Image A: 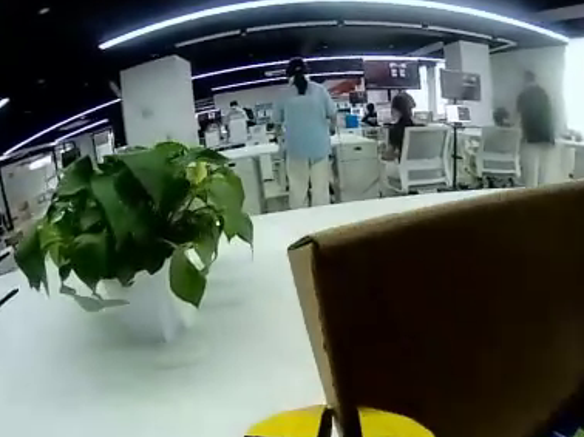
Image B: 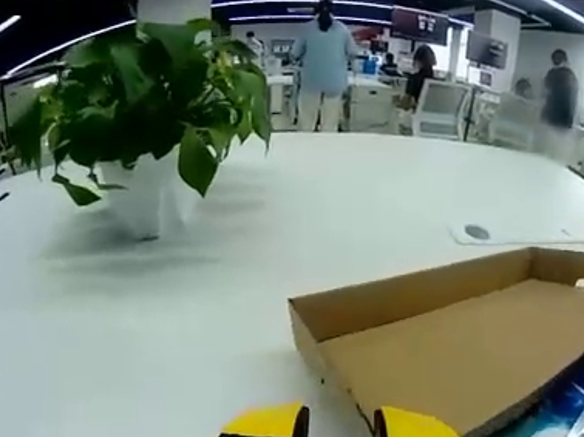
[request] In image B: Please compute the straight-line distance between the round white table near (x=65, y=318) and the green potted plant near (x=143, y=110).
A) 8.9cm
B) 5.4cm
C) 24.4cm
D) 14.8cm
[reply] C)
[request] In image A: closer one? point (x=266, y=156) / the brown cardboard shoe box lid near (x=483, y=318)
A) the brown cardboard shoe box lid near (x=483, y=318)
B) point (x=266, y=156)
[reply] A)
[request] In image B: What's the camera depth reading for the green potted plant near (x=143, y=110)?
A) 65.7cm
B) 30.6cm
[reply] B)
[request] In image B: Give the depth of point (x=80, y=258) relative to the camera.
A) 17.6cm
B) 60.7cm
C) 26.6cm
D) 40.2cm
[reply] D)
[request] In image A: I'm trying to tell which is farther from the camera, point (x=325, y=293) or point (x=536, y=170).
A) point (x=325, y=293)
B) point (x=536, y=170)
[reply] B)
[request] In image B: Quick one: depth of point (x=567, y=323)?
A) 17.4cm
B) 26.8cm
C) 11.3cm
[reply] A)
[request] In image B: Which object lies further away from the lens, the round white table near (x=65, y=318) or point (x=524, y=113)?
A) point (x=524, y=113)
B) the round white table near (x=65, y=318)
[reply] A)
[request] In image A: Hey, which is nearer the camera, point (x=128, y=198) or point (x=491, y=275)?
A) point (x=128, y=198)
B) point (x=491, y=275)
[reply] B)
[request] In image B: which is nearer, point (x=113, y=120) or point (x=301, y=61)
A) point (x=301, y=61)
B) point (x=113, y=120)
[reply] B)
